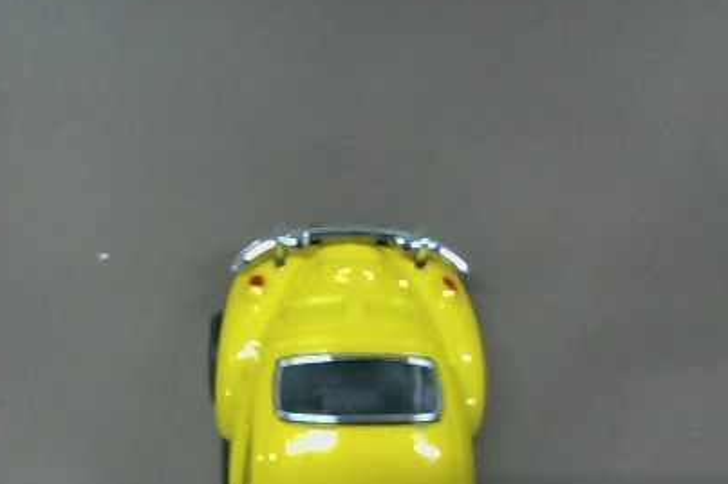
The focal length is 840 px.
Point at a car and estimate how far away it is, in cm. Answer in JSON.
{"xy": [347, 365], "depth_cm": 13.4}
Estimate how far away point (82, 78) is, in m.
0.151
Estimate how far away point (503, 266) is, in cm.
15.8
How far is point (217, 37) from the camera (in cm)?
15.0
